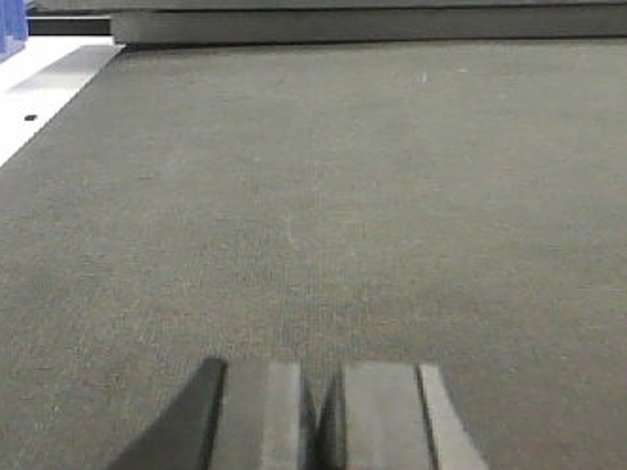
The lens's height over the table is 20.3 cm.
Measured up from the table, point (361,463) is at 14.6 cm.
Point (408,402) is 14.5 cm above the table.
